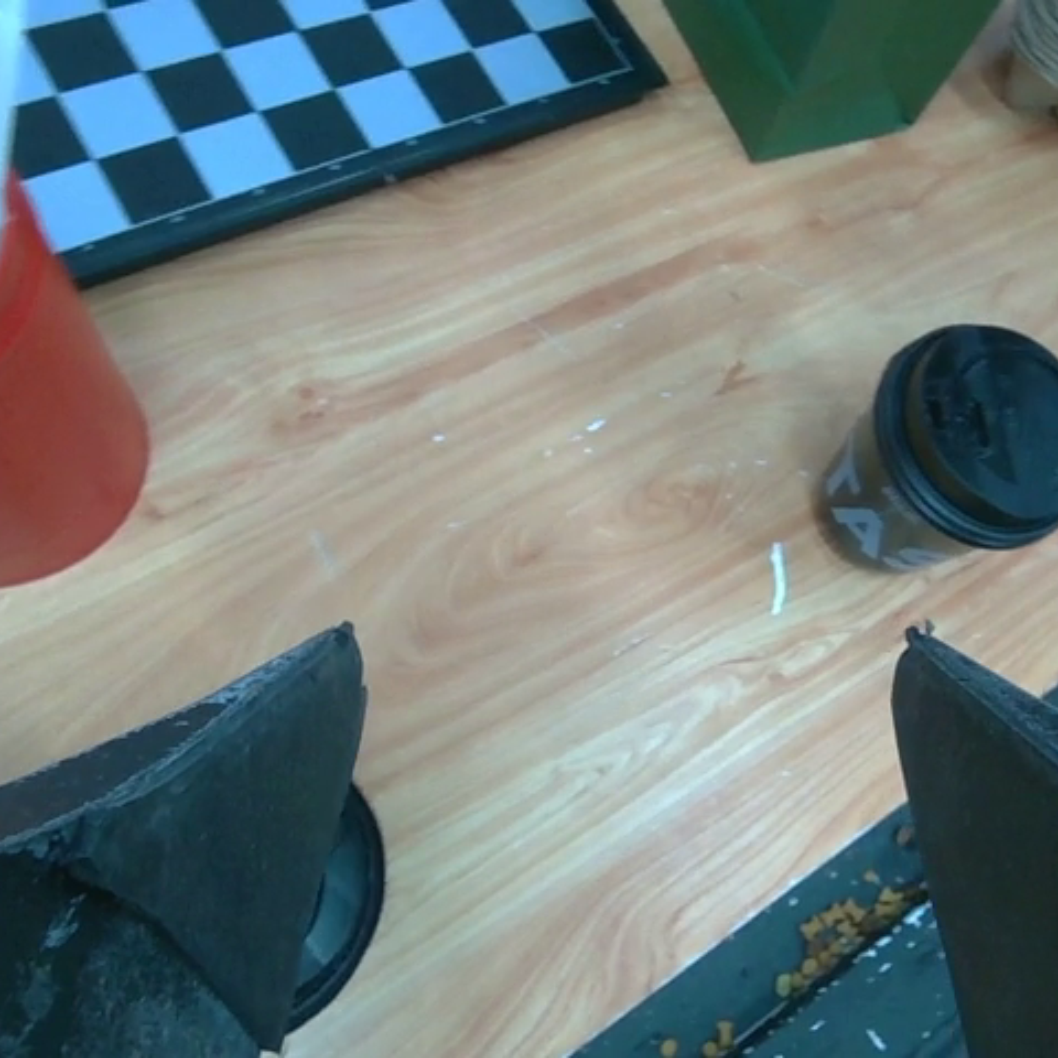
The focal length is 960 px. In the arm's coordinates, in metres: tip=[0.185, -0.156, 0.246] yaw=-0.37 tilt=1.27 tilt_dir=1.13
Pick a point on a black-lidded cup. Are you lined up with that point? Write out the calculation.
Black-lidded cup: at (959, 472)
Spot straight below the gripper: (488, 800)
Error right in the picture ≈ 0.150 m
Error up in the picture ≈ 0.106 m
Picture right, in the arm's axes = (cos(yaw), sin(yaw)) = (cos(-0.37), sin(-0.37)) = (0.932, -0.362)
Picture up, in the arm's axes = (-sin(yaw), cos(yaw)) = (0.362, 0.932)
Move = error right * picture right + error up * picture up = 0.150 * (0.932, -0.362) + 0.106 * (0.362, 0.932) = (0.178, 0.044) m
New position = tip + move = (0.185, -0.156) + (0.178, 0.044) = (0.363, -0.112) m
Length of the move = sqrt(0.178^2 + 0.044^2) = 0.183 m
Lined up (within 0.02 m)? 0.183 >= 0.02, so no
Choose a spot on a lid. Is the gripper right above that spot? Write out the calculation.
Lid: at (999, 417)
Spot straight below the gripper: (488, 800)
Error right in the picture ≈ 0.170 m
Error up in the picture ≈ 0.131 m
Picture right, in the arm's axes = (cos(yaw), sin(yaw)) = (cos(-0.37), sin(-0.37)) = (0.932, -0.362)
Picture up, in the arm's axes = (-sin(yaw), cos(yaw)) = (0.362, 0.932)
Move = error right * picture right + error up * picture up = 0.170 * (0.932, -0.362) + 0.131 * (0.362, 0.932) = (0.206, 0.061) m
New position = tip + move = (0.185, -0.156) + (0.206, 0.061) = (0.391, -0.095) m
Length of the move = sqrt(0.206^2 + 0.061^2) = 0.215 m
Lined up (within 0.02 m)? 0.215 >= 0.02, so no
